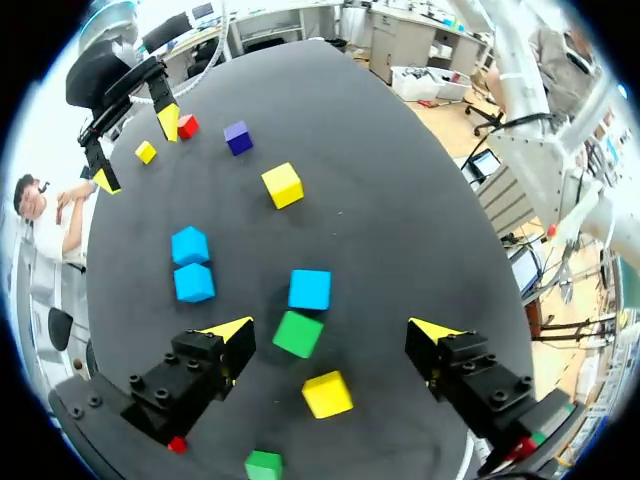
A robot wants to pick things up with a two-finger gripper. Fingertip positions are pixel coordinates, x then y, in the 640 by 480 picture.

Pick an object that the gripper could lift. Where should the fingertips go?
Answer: [[271, 287], [355, 293]]

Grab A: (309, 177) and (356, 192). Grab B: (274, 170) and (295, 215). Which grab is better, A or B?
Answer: B

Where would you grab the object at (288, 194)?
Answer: [[262, 201], [307, 179]]

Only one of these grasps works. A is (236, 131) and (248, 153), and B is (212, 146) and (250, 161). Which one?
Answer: A

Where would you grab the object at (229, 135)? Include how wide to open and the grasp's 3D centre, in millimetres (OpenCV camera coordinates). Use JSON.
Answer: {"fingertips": [[223, 150], [257, 134]], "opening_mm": 52, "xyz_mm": [-122, -140, 245]}

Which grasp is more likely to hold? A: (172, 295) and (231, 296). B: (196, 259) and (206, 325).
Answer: A

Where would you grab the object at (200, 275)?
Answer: [[175, 292], [225, 273]]

